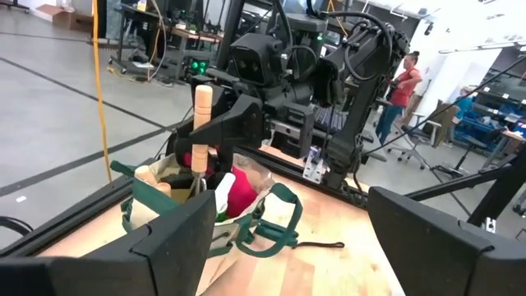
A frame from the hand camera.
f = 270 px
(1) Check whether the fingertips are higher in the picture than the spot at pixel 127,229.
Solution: yes
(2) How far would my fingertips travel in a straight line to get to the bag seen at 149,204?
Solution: roughly 18.5 centimeters
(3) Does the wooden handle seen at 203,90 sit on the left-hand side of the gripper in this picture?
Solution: yes
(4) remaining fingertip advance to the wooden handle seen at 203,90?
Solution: roughly 16.9 centimeters
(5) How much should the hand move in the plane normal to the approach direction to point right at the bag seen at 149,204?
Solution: left by 11.9 centimeters and down by 7.6 centimeters
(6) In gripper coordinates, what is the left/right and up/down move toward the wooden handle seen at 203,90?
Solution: left by 7.1 centimeters and up by 2.2 centimeters
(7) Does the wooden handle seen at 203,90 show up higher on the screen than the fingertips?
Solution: yes
